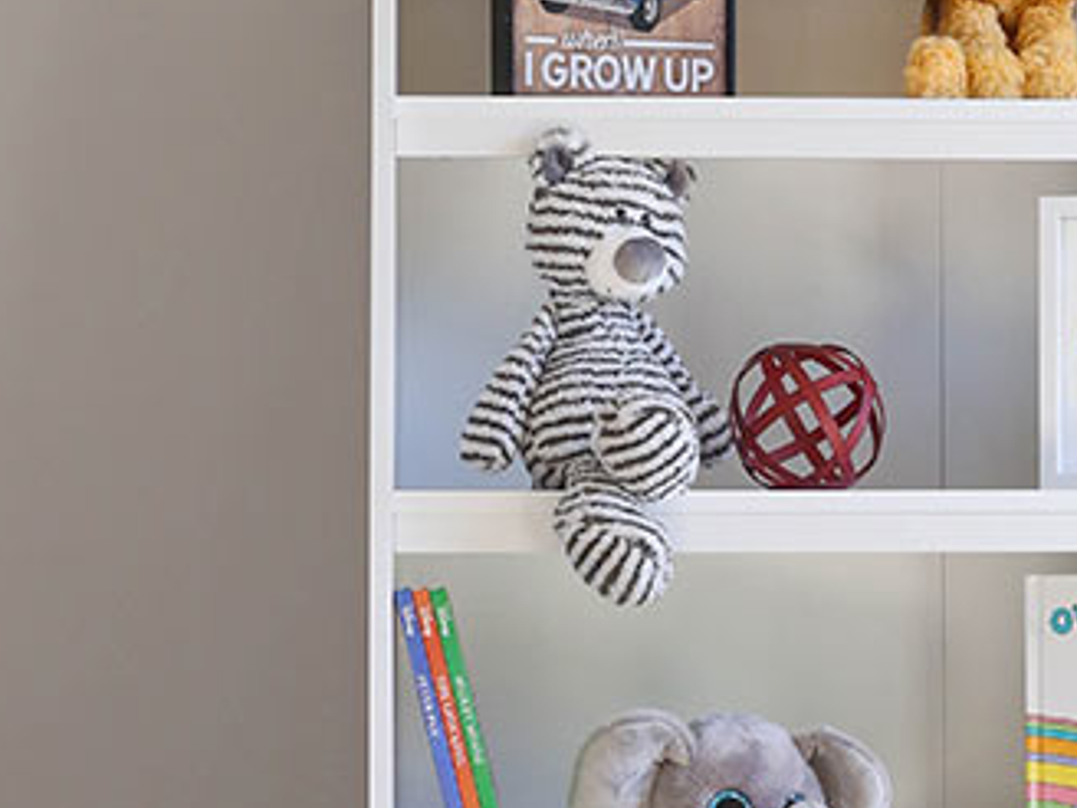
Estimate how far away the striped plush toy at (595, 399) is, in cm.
198.6
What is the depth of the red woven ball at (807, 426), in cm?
202.3
